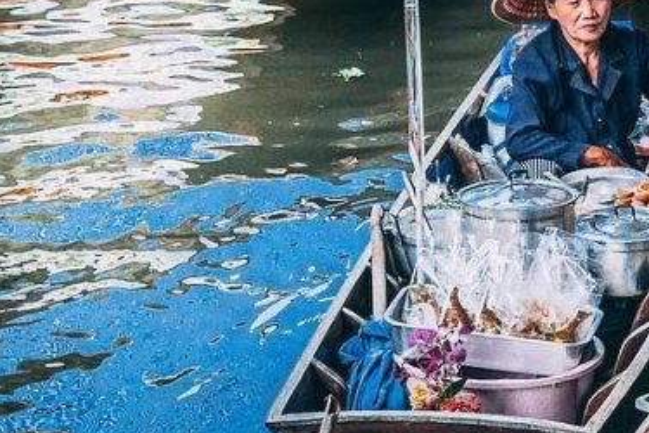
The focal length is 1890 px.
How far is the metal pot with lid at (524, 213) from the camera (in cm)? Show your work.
Edges: (458, 211), (577, 205)
True span: about 38.0 cm
Apparent span = sqrt((577 - 458)^2 + (211 - 205)^2) = 119 px
Distance from the camera = focal length * true span / apparent span = 1890 * 38.0 / 119 = 603.5 cm
